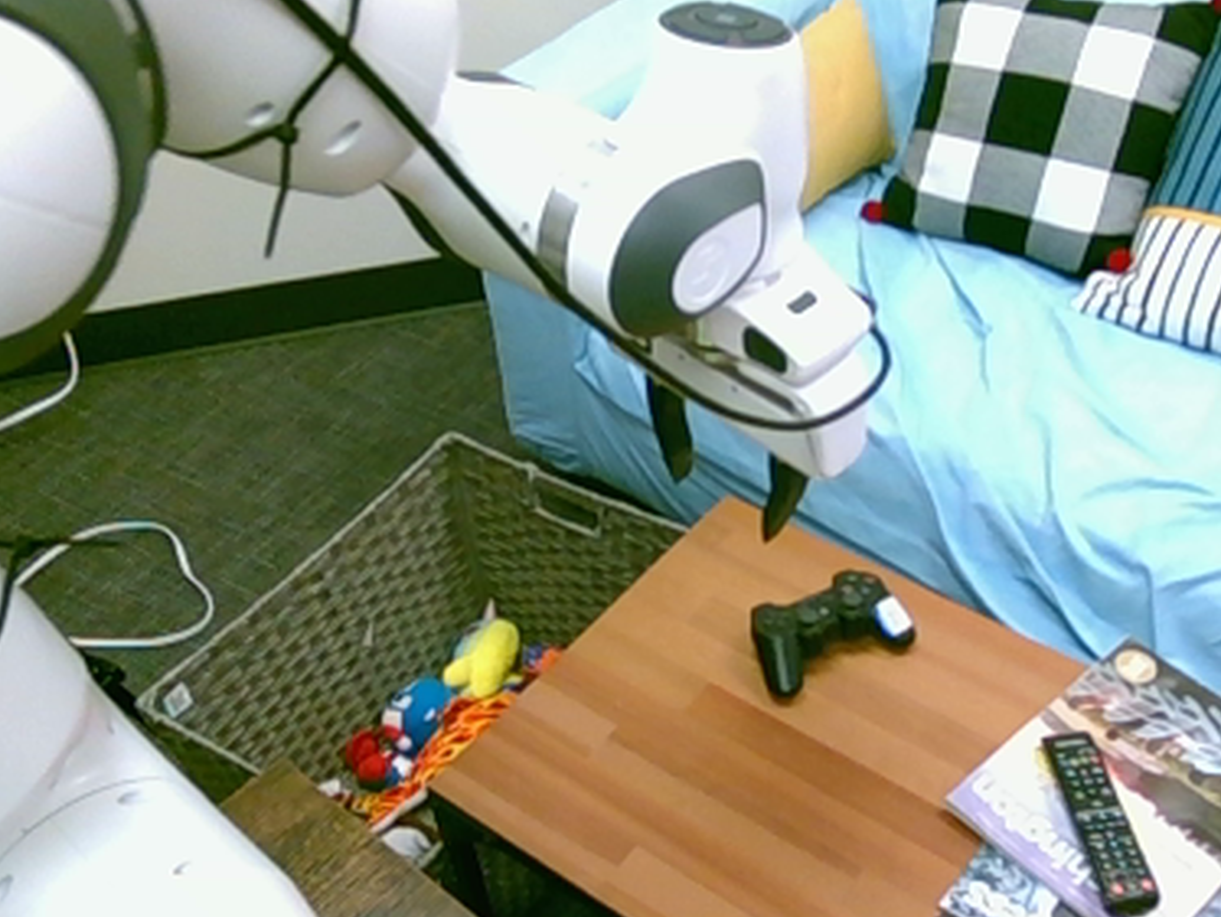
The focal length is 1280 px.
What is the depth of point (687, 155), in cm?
61.3
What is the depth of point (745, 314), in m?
0.72
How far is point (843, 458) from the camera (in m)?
0.77
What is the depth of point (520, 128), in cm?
63.6
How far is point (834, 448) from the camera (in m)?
0.76
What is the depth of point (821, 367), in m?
0.72
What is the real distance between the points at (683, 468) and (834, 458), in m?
0.18
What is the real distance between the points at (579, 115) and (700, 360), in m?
0.20
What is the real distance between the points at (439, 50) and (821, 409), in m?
0.36
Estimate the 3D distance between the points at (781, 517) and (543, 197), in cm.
30.9
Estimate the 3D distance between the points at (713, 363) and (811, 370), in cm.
9.6
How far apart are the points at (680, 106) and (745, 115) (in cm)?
3.4
